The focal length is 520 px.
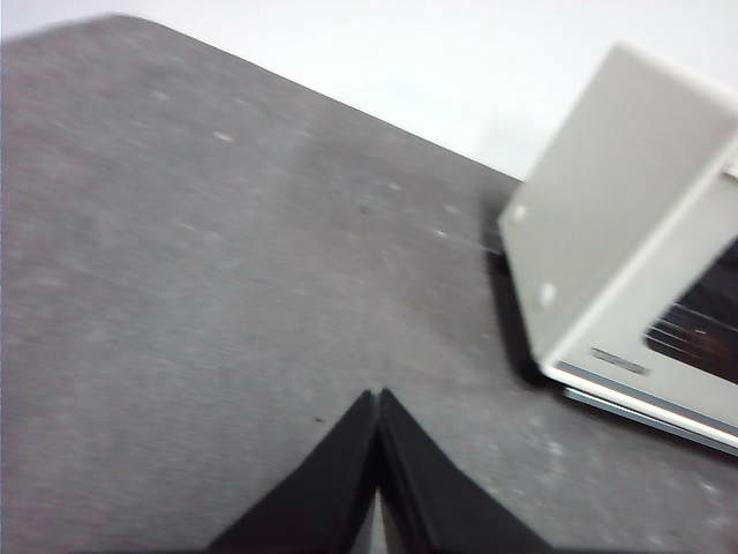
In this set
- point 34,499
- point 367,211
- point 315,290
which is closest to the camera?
point 34,499

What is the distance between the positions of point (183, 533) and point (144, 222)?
20.3 cm

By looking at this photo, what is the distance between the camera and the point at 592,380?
0.332 metres

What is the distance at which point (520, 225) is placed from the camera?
439 mm

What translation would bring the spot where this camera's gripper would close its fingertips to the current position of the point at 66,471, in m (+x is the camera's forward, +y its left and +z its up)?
(0.076, 0.119, -0.044)

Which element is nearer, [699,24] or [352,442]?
[352,442]

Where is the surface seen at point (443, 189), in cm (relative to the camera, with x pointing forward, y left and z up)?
(58.7, -7.4, 9.9)

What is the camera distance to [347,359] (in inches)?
12.14

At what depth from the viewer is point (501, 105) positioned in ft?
2.217

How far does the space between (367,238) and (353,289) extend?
0.078m

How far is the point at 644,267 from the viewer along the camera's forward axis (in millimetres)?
282

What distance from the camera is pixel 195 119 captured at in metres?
0.477

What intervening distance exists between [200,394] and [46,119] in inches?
10.42

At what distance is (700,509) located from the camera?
1.085ft

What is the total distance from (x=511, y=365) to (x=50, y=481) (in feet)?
0.916

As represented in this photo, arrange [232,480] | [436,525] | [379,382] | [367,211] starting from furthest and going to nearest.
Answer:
[367,211] > [379,382] > [232,480] > [436,525]

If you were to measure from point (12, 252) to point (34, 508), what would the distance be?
145 millimetres

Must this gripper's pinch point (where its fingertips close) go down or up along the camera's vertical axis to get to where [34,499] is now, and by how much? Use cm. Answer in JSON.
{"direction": "down", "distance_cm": 4.9}

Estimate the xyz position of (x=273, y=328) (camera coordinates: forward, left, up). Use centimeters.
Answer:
(30.5, 6.1, -2.9)

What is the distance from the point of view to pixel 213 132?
0.473 metres

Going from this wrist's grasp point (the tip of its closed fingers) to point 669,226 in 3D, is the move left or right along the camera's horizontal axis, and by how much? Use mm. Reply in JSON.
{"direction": "right", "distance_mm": 147}

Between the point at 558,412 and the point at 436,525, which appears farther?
the point at 558,412

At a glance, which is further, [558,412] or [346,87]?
[346,87]

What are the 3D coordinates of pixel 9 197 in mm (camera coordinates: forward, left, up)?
(302, 211, 46)

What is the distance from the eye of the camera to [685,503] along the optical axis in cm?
33.0

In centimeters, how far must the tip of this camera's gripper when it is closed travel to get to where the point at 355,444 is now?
2.9

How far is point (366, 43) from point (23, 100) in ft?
1.273
